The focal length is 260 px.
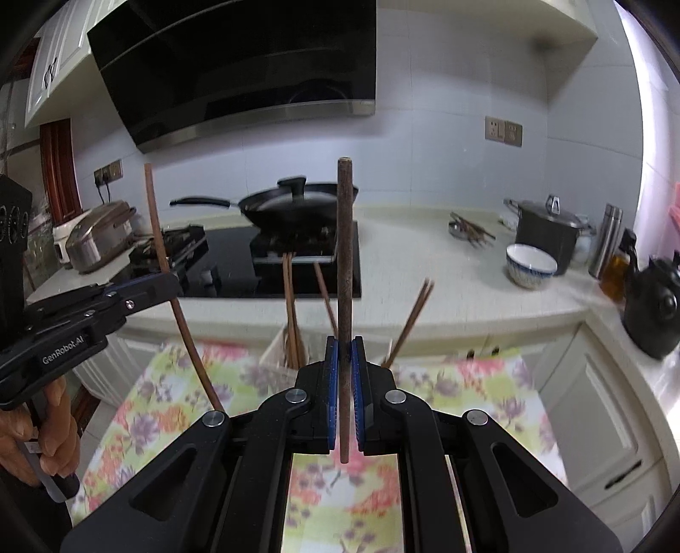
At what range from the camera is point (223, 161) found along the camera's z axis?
2.790 ft

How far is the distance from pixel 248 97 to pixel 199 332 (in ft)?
2.241

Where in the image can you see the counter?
[425,272]

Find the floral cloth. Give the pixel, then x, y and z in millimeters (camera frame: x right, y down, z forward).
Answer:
(446, 383), at (189, 184, 420)

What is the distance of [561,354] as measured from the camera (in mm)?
517

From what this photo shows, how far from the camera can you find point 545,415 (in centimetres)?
31.3

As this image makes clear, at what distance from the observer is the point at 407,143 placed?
0.803m

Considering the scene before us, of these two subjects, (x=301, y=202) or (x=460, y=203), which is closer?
(x=301, y=202)

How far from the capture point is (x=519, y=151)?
2.500 feet

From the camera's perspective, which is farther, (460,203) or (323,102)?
(460,203)

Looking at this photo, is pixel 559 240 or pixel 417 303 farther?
pixel 559 240

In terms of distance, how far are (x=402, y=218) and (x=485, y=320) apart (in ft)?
1.918

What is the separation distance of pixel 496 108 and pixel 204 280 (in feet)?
3.619

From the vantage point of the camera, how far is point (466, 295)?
0.487 m

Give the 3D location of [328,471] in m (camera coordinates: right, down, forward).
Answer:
(-0.018, 0.266, 0.298)

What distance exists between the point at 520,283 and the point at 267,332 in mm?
542

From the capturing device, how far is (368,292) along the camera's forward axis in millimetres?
513

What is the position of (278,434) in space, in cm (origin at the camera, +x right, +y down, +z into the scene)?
(-1.7, 4.2, 6.2)

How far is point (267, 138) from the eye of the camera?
0.808 m
